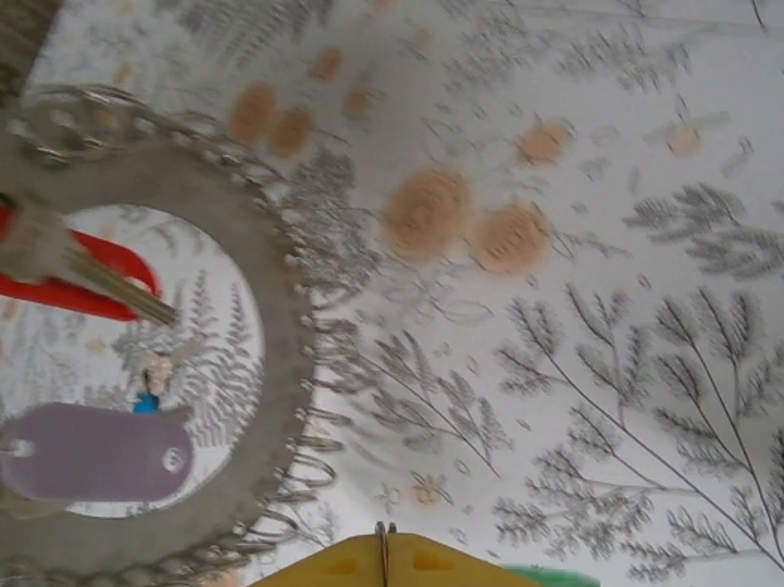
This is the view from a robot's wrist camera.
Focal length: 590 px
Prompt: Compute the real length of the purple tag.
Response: about 4.6 centimetres

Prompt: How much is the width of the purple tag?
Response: about 2.2 centimetres

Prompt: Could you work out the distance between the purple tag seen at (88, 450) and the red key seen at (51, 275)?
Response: about 4.1 centimetres

